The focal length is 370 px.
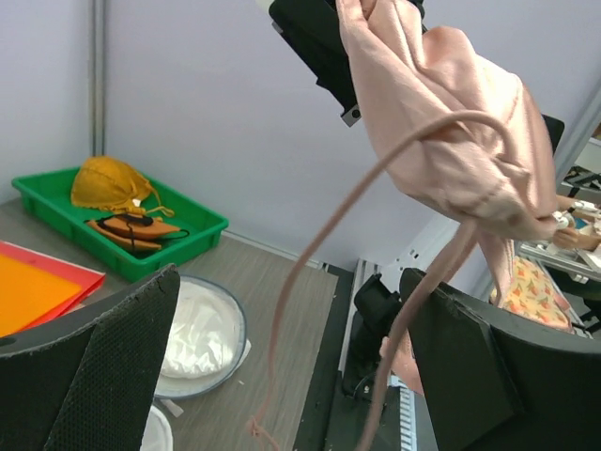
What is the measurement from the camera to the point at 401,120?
0.116 m

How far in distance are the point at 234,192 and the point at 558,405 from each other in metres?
0.896

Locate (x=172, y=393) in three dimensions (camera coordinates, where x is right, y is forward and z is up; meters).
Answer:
(-0.159, 0.450, -0.204)

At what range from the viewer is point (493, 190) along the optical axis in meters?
0.097

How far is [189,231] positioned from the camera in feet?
2.683

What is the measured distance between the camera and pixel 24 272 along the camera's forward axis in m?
0.572

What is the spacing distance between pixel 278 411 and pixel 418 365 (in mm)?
441

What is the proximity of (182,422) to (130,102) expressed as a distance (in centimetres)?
73.9

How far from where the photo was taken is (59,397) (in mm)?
71

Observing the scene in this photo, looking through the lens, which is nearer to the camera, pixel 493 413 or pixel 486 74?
pixel 493 413

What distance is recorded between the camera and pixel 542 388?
6.5cm

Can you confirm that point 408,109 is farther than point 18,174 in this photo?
No

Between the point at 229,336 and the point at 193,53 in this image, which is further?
the point at 193,53

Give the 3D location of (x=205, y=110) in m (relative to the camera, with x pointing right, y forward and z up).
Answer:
(-0.223, 0.852, 0.271)

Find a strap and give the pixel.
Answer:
(290,283)

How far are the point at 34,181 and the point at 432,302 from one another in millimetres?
877

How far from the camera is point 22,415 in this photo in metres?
0.062

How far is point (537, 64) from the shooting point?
0.659 metres
